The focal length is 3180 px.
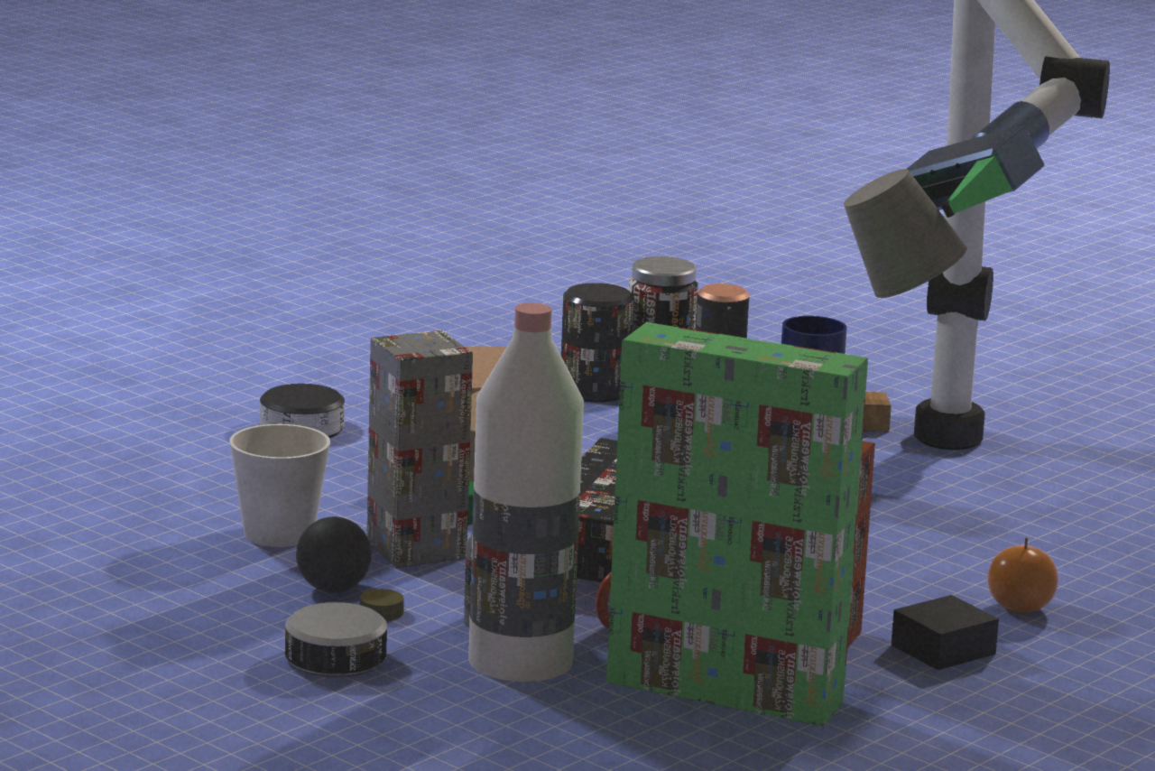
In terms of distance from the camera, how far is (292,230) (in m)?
3.88

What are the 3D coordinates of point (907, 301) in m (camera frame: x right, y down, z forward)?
(0.384, -0.098, 3.699)

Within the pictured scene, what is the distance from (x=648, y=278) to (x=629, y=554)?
2.513ft

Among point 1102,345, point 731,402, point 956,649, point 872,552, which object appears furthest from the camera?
point 1102,345

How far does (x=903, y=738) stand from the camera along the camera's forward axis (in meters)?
2.56

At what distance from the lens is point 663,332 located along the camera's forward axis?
8.424ft

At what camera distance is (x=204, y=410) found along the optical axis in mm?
3245

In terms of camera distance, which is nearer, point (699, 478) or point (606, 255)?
point (699, 478)

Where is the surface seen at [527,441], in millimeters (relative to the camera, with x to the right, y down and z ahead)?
(-41, 46, 2571)

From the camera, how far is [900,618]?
2724 millimetres

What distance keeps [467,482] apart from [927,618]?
0.44 meters

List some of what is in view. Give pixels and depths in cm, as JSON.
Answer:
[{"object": "ball", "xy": [334, 554], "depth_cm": 276.6}, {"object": "cup", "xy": [279, 480], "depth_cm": 286.8}]

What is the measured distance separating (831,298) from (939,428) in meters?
0.51

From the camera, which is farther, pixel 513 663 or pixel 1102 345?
pixel 1102 345

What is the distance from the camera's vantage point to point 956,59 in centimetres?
306.3

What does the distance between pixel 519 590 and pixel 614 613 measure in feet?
0.27

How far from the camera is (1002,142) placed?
2.81m

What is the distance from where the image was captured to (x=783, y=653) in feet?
8.44
